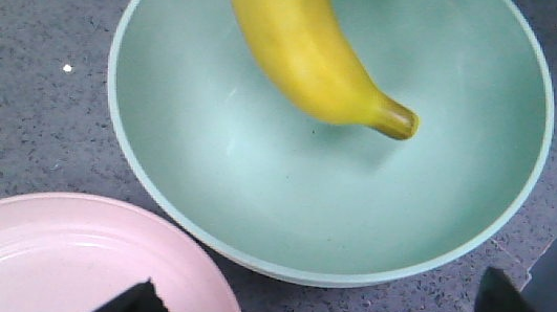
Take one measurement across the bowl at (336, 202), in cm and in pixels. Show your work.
Physical span ≈ 18.3 cm
Edge pixels: (116, 135), (551, 135)
Apparent span = 551 - 116 = 435 px
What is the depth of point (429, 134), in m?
0.30
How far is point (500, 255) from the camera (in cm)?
30.4
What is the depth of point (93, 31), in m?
0.34
